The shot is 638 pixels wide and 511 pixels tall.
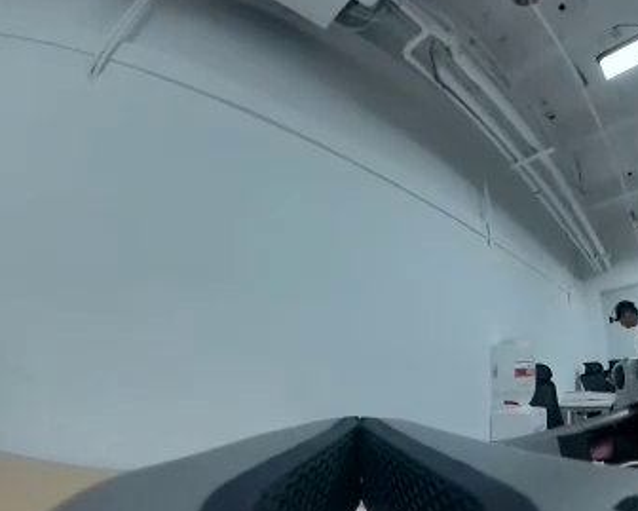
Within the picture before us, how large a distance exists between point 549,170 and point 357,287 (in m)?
2.23

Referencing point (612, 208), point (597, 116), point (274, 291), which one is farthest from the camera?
point (612, 208)

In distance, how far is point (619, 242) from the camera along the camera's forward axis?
3481 mm

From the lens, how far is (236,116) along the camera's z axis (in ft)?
3.99

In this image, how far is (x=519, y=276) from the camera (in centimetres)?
233.8

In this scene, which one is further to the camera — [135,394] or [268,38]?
[268,38]

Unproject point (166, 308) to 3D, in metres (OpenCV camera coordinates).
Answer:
(-0.495, 0.164, 0.876)

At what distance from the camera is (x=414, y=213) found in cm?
168.3

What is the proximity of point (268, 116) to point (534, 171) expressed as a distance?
2.29 meters

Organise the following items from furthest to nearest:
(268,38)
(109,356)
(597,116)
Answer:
(597,116)
(268,38)
(109,356)

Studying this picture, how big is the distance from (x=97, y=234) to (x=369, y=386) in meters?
1.18

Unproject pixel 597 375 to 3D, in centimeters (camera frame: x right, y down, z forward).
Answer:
(365.0, 155.9, 255.7)

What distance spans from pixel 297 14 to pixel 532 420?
10.322ft

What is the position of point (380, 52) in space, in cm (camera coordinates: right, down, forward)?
(44.4, -162.5, 200.1)

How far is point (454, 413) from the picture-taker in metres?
1.40

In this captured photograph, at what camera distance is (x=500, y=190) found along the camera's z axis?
102.74 inches

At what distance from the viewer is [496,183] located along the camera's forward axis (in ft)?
8.57

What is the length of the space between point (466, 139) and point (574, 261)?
3595 millimetres

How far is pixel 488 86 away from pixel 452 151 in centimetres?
73.5

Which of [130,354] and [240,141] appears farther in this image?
[240,141]

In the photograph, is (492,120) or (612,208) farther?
(612,208)

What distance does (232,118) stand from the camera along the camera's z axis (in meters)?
1.20

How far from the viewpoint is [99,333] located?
0.75 metres
